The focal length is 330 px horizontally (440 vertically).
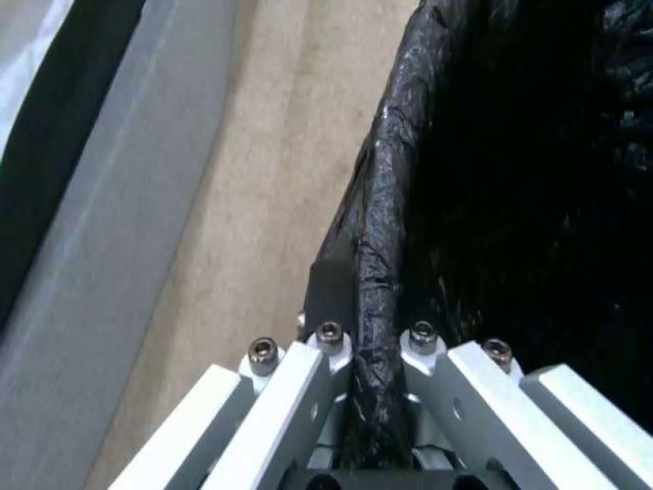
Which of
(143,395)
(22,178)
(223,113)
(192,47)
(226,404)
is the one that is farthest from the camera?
(223,113)

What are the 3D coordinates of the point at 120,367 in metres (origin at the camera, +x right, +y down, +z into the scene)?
(-0.285, 0.123, 0.448)

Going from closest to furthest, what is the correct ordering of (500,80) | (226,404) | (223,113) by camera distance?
(226,404) → (500,80) → (223,113)

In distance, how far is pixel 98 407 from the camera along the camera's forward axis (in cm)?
42.1

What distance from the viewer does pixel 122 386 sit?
0.46m

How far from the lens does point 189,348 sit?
0.47 metres

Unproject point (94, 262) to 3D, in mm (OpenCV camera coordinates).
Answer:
(-271, 13, 379)

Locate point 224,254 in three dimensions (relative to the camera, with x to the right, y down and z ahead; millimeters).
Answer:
(-163, 8, 518)

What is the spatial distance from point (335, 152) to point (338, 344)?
1.587 feet

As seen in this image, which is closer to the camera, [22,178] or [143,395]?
[22,178]

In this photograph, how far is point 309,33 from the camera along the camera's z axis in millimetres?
672

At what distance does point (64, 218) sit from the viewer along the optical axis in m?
0.35

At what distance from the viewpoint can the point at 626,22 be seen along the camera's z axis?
156 millimetres

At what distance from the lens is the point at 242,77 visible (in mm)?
653

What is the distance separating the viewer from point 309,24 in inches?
26.80

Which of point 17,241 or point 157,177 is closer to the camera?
point 17,241

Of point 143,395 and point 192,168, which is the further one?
point 192,168

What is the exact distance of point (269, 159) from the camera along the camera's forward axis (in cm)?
57.1

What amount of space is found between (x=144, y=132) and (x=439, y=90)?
1.380 feet

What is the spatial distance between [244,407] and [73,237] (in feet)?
1.21

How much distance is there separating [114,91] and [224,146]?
20.3 cm

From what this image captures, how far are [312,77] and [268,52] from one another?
0.12 m

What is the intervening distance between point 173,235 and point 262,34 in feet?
1.24
